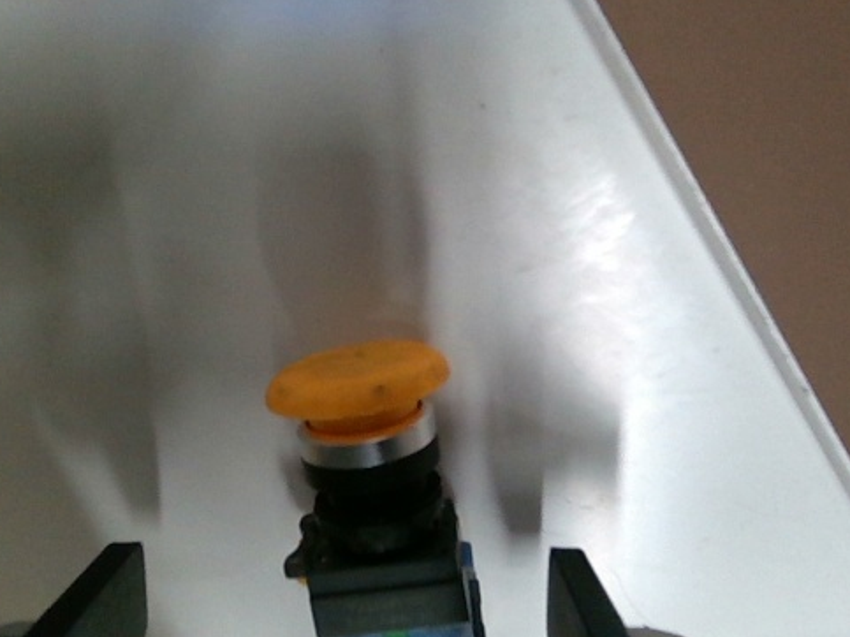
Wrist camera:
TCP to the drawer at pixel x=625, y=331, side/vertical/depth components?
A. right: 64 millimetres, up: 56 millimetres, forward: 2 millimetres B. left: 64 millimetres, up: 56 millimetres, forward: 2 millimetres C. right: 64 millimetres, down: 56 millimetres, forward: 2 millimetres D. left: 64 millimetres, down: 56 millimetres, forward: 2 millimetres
A
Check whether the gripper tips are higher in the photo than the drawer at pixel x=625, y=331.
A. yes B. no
B
